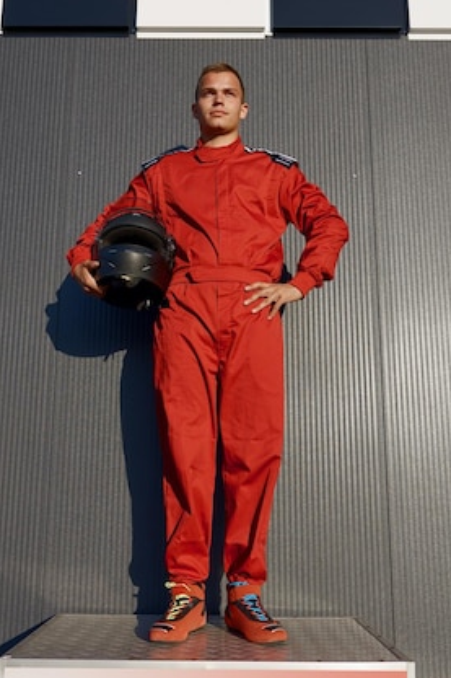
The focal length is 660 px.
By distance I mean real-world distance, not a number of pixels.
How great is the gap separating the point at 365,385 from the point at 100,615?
113 cm

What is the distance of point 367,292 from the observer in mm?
2344

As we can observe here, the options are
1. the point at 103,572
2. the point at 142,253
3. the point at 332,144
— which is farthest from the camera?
the point at 332,144

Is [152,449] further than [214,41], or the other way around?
[214,41]

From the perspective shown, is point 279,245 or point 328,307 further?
point 328,307

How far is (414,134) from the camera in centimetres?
251

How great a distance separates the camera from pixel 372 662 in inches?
49.4

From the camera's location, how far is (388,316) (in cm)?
232

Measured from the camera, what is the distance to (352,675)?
4.08ft

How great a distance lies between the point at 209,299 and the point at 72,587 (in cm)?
104

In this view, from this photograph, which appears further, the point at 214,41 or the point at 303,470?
the point at 214,41

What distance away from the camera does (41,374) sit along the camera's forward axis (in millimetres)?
2240

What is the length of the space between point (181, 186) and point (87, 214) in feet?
1.94

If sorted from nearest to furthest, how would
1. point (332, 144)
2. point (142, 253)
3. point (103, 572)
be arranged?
point (142, 253) < point (103, 572) < point (332, 144)

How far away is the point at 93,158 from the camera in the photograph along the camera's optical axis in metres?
2.45

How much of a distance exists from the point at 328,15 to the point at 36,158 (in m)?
1.26

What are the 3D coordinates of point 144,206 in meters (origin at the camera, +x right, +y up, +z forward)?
(-0.25, 0.40, 1.98)

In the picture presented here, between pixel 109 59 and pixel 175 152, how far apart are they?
799mm

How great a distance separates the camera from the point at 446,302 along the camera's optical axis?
2.35m

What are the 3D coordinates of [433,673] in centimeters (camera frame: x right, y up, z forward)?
(64, -103, 203)

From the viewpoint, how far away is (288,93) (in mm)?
2529

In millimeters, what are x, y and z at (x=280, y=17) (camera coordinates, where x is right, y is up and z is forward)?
(215, 1256, 2607)

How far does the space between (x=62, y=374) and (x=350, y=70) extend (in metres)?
1.58
